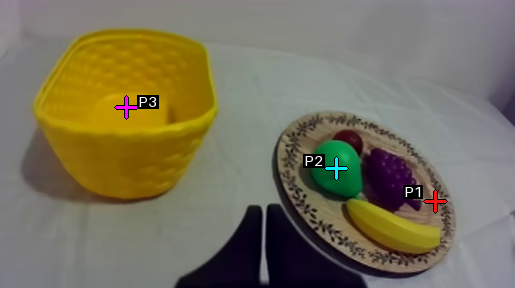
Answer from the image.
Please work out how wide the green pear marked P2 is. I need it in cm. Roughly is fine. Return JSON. {"result_cm": 7}
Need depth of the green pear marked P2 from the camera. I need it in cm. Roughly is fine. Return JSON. {"result_cm": 37}
